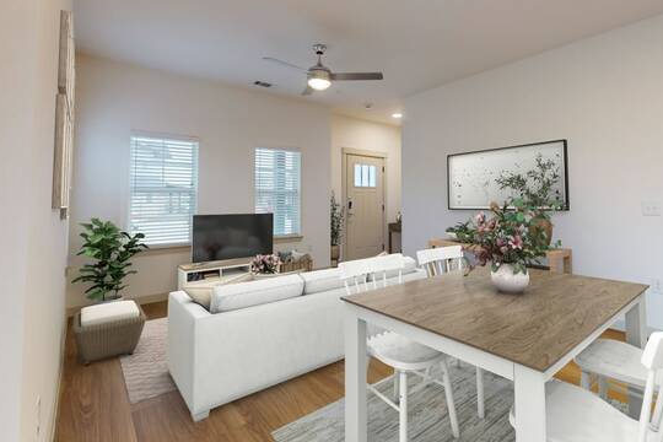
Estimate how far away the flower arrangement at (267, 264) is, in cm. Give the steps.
Endpoints: (250, 264), (281, 263)
Real size ≈ 36.9 cm
Size in the image = sqrt((281 - 250)^2 + (264 - 263)^2) = 31 px
Focal length ≈ 340 px
Depth = focal length * real size / size in the image = 340 * 36.9 / 31 = 404.7 cm
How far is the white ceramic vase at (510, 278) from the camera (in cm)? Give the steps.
Endpoints: (490, 278), (530, 278)
Real size ≈ 20.1 cm
Size in the image = 530 - 490 = 40 px
Depth = focal length * real size / size in the image = 340 * 20.1 / 40 = 170.9 cm
